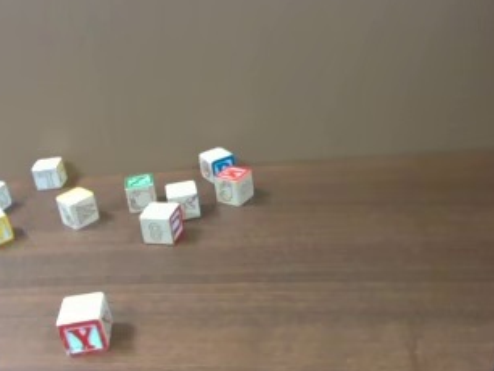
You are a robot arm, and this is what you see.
Would the cube @ 84,316 make it through a 2 centimetres-wide passage? Nope
Quick one: depth of the cube @ 84,316? Roughly is fine. Don't use digits. Thirty-seven centimetres
